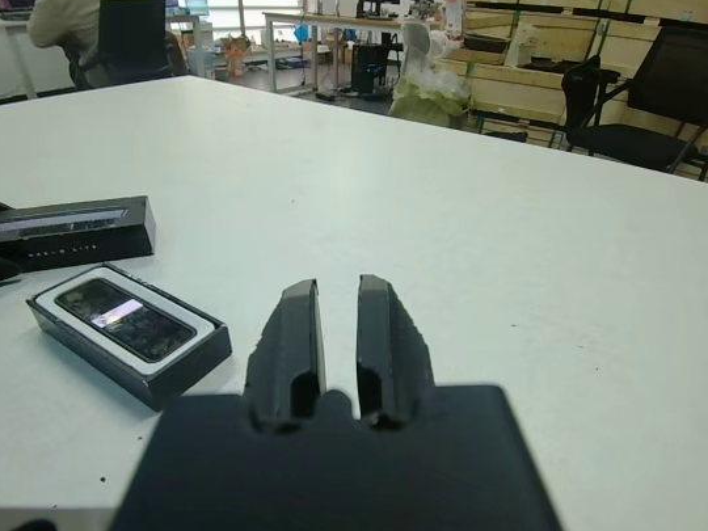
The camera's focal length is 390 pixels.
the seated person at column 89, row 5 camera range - 1.867 m
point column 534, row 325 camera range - 0.246 m
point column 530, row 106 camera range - 2.382 m
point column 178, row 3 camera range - 3.595 m
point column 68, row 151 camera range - 0.487 m
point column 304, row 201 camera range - 0.392 m
